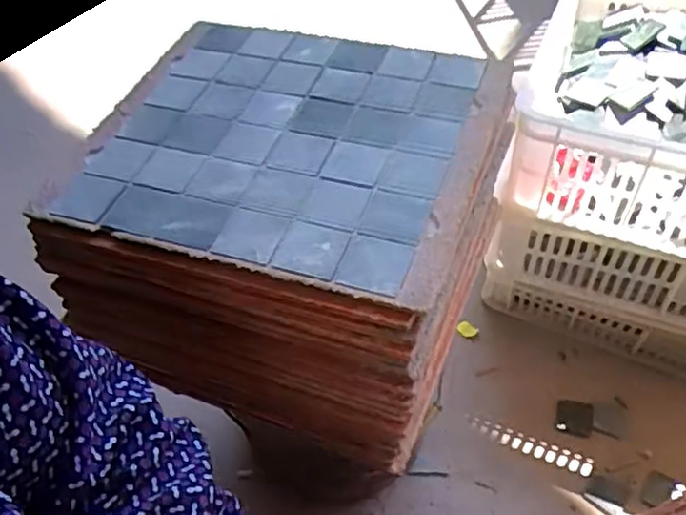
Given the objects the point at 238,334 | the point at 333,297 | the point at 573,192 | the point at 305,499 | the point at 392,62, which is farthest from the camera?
the point at 305,499

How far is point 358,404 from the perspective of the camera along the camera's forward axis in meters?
0.554

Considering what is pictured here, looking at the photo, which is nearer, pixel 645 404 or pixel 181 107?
pixel 181 107

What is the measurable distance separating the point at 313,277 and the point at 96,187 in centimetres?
20.9

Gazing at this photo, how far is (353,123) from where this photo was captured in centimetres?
59.1

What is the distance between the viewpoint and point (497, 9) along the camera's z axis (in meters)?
1.242

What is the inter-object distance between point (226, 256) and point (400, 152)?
7.05 inches

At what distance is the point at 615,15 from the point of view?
879 millimetres

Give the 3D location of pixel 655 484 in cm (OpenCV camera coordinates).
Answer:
(43.3, 31.4, 91.3)

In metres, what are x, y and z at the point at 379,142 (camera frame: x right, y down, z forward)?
(0.032, -0.101, 0.583)

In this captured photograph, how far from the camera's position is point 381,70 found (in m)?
0.625

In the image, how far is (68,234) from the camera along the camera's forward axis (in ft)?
1.776

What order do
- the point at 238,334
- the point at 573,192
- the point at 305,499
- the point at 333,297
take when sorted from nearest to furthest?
the point at 333,297, the point at 238,334, the point at 573,192, the point at 305,499

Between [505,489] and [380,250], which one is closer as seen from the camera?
[380,250]

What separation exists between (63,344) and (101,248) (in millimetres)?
203

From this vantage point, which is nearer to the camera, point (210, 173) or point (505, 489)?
point (210, 173)

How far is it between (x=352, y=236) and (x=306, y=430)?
7.54 inches

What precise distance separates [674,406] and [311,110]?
2.306ft

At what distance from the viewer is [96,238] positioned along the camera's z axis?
0.536 m

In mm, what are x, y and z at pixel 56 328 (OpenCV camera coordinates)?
(-149, 37, 344)

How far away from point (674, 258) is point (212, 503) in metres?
0.634

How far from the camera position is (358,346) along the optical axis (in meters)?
0.511

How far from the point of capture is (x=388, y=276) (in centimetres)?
48.8
